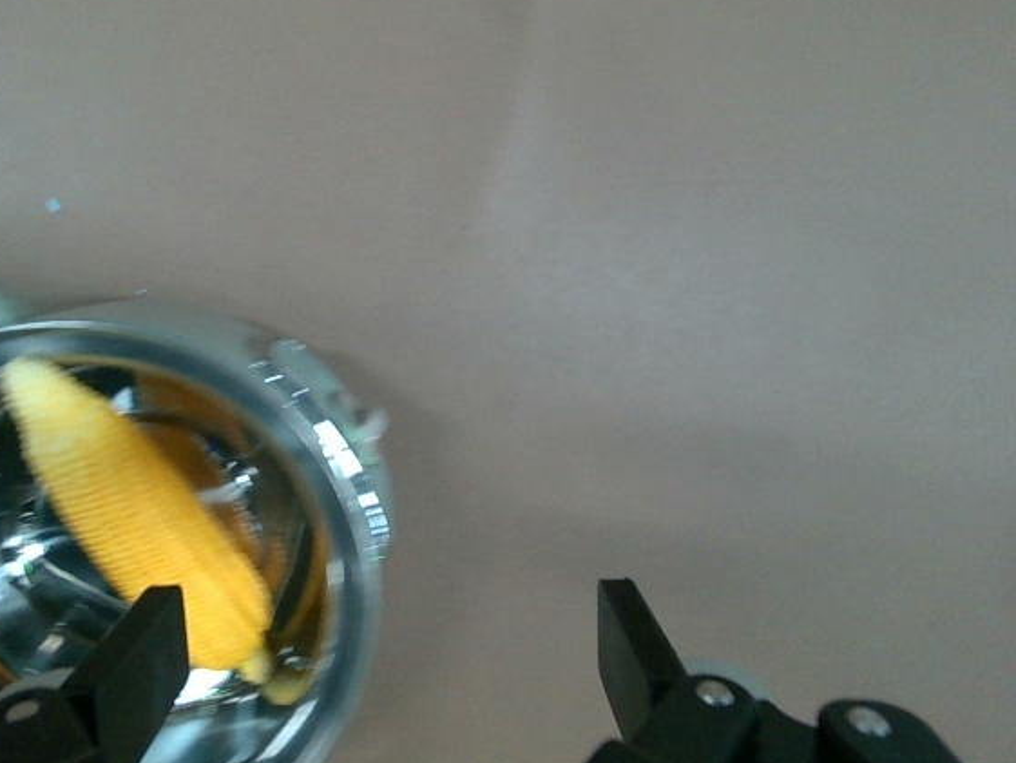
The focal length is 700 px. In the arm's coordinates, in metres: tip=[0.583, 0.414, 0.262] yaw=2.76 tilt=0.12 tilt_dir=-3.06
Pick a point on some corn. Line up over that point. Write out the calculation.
Corn: pixel (133, 511)
Where the gripper would land: (371, 410)
Error right in the image: about -0.098 m
Error up in the image: about -0.016 m
Image right, in the arm's axes = (cos(yaw), sin(yaw)) = (cos(2.76), sin(2.76)) = (-0.928, 0.372)
Image up, in the arm's axes = (-sin(yaw), cos(yaw)) = (-0.372, -0.928)
Move = error right * image right + error up * image up = -0.098 * (-0.928, 0.372) + (-0.016) * (-0.372, -0.928) = (0.097, -0.022) m
Target = tip + move = (0.583, 0.414) + (0.097, -0.022) = (0.680, 0.392) m
Distance to move = sqrt(0.097^2 + (-0.022)^2) = 0.099 m
Lined up before moving (within 0.02 m)? 0.099 >= 0.02, so no
